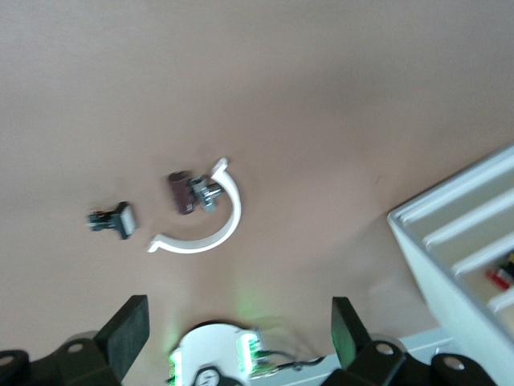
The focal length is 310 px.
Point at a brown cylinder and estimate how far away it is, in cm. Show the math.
Pixel: (179, 178)
Edge pixels: (177, 172), (187, 213)
Span in the image = √((187 - 177)² + (213 - 172)²) = 42 px
Actual span ≈ 6.3 cm
Distance = focal length × actual span / span in the image = 310 × 6.3 / 42 = 46.5 cm
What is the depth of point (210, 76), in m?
0.406
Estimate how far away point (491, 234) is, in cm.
51.4
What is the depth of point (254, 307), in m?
0.659
